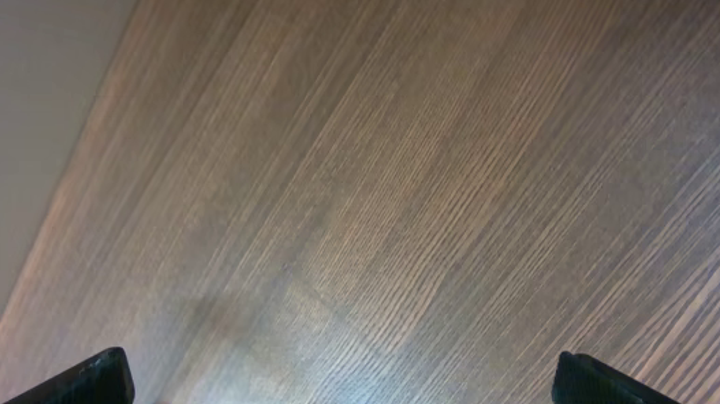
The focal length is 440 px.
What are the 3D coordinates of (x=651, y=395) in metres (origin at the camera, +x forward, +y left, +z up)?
(0.071, -0.047, -0.031)

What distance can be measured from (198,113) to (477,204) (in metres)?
0.256

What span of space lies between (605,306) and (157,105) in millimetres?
401

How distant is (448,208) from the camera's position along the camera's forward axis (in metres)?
0.305

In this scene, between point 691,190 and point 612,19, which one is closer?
point 691,190

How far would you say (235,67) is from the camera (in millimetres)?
383

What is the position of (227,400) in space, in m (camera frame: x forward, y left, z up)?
(0.362, 0.110, -0.165)

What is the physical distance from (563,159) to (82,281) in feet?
1.476

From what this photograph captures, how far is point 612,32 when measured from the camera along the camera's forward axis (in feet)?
0.901

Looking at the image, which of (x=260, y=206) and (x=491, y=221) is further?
(x=260, y=206)

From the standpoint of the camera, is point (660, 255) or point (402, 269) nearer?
point (660, 255)

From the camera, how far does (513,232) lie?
0.944ft

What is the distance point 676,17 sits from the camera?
262mm

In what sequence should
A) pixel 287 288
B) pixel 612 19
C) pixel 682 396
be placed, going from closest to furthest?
pixel 682 396
pixel 612 19
pixel 287 288

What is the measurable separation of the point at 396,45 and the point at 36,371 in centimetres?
48.9

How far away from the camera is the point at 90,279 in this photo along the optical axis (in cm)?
43.4

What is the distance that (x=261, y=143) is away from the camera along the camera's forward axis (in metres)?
0.367

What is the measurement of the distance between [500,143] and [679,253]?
0.120 m

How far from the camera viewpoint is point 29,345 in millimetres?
463

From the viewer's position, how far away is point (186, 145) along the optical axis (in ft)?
1.306

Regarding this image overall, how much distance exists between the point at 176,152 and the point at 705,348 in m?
0.412

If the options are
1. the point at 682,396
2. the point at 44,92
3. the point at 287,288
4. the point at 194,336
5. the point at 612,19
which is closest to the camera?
the point at 682,396

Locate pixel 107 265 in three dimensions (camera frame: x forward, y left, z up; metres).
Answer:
(0.426, 0.247, -0.062)
